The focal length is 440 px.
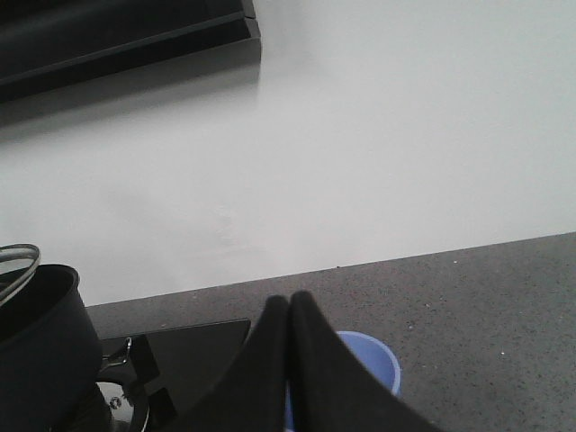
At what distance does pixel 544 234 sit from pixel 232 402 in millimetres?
588

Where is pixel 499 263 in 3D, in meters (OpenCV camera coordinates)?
(0.239, 0.065, 0.509)

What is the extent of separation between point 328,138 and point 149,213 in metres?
0.262

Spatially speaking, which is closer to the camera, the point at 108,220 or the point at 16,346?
the point at 16,346

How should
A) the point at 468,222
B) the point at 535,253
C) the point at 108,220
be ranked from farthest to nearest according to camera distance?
the point at 108,220 → the point at 468,222 → the point at 535,253

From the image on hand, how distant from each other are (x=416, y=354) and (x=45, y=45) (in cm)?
47.1

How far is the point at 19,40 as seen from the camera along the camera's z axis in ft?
1.491

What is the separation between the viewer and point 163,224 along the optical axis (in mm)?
605

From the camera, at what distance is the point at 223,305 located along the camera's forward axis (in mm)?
568

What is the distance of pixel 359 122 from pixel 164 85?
239mm

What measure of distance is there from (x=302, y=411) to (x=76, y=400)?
12.74 inches

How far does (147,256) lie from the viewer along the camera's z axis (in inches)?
24.69

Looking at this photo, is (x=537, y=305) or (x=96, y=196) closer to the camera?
(x=537, y=305)

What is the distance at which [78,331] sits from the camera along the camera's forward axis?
13.46 inches

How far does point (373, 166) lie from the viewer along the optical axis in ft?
1.789

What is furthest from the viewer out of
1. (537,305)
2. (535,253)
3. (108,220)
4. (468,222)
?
(108,220)

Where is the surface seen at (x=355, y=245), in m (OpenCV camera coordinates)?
(0.085, 0.051, 0.588)

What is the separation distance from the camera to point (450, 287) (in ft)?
1.605

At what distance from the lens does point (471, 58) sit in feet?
1.606

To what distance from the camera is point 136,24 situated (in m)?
0.429

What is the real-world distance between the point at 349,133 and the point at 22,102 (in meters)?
0.410

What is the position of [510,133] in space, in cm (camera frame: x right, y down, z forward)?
(25.4, -8.5, 51.4)

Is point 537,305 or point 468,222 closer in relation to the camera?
point 537,305
